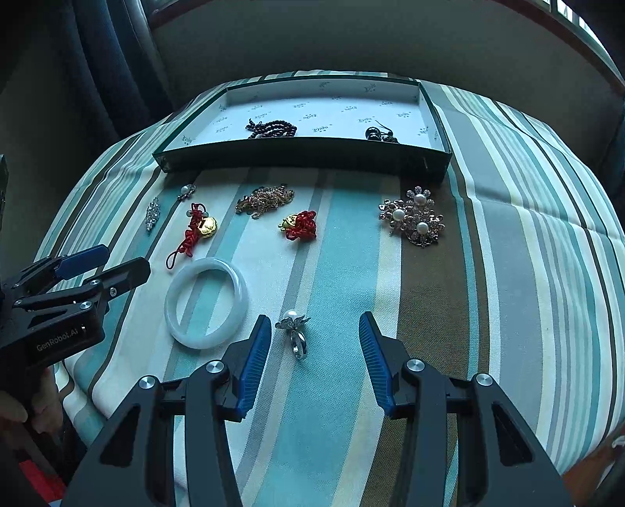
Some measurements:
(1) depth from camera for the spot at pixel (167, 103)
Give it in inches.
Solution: The depth is 25.7in.
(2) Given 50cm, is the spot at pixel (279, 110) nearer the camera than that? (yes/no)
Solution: yes
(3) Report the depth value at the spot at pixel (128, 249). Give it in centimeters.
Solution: The camera is 19.6cm from the spot at pixel (128, 249).
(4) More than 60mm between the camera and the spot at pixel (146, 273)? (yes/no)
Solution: yes
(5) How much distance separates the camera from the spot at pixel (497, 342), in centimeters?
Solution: Around 11.9cm.
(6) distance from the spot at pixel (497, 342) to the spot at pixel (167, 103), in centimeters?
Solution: approx 112.5cm
